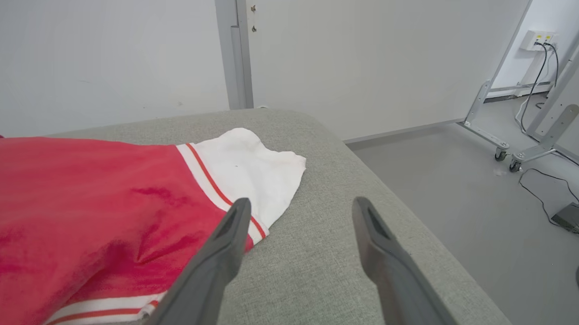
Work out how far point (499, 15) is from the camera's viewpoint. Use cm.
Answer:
Approximately 80.8cm
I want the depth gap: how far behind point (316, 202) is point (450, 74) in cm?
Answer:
Approximately 63.0cm
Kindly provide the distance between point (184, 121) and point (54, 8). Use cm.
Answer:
Approximately 27.2cm
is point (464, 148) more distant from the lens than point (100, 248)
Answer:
Yes
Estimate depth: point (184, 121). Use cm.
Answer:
Approximately 37.0cm
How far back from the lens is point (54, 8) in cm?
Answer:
Approximately 36.9cm
